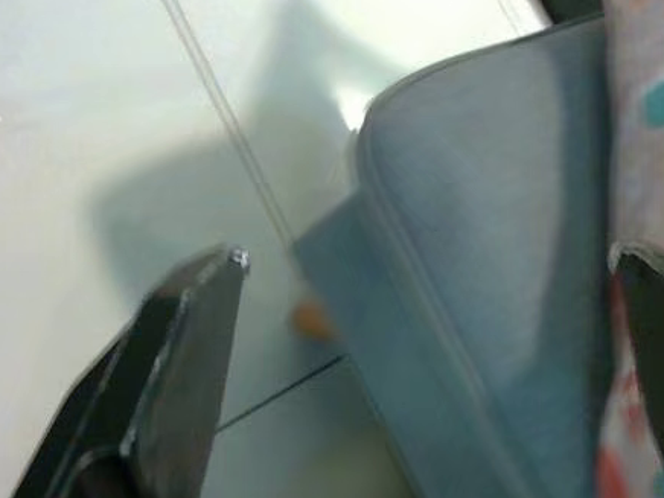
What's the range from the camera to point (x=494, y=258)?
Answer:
315 millimeters.
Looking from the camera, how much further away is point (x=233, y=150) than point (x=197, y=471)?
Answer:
672 millimeters.
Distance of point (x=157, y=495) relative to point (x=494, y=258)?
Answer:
260 millimeters.
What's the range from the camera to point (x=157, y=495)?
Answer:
78 millimeters.
